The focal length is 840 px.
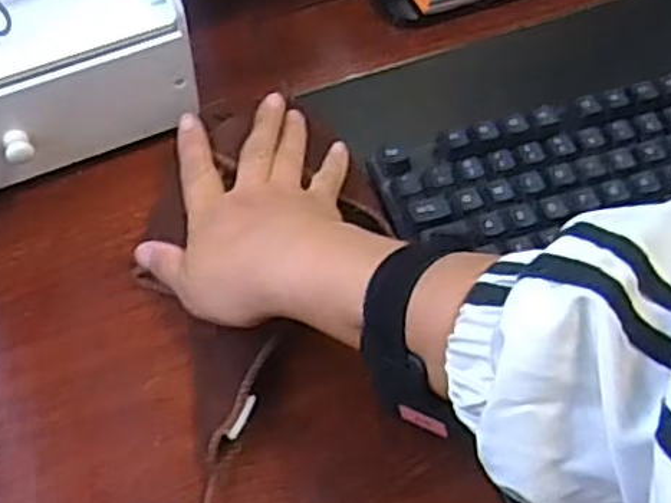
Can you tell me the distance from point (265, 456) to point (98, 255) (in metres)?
0.159

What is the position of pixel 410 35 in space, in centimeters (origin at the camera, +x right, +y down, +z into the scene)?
(5.3, -15.5, 60.5)

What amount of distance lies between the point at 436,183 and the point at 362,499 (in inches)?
7.12

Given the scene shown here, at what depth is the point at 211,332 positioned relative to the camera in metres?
0.451

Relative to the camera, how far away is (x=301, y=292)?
0.371 m

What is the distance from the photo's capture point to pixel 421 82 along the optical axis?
1051mm

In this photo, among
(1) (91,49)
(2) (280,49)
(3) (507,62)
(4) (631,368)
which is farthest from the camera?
(3) (507,62)

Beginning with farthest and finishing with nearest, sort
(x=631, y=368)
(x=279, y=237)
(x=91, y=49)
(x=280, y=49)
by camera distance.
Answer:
(x=280, y=49) → (x=91, y=49) → (x=279, y=237) → (x=631, y=368)

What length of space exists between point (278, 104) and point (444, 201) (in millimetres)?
121

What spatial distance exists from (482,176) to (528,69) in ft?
1.823

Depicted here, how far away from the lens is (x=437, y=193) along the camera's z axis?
1.573 feet

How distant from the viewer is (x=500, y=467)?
289 mm

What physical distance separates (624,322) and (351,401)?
0.188m

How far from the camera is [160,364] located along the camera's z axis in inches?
17.56

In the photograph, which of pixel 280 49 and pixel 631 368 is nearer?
pixel 631 368

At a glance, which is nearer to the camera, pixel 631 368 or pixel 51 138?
pixel 631 368

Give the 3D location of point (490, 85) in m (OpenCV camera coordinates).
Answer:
(0.185, -0.199, 1.022)

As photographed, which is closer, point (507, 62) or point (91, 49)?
point (91, 49)

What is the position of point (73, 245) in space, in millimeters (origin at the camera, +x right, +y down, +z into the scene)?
(-154, -4, 489)

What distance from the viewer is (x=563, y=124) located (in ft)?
1.665

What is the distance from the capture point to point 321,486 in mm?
413

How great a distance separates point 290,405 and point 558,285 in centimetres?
19.0

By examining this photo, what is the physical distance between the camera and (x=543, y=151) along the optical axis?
498 millimetres
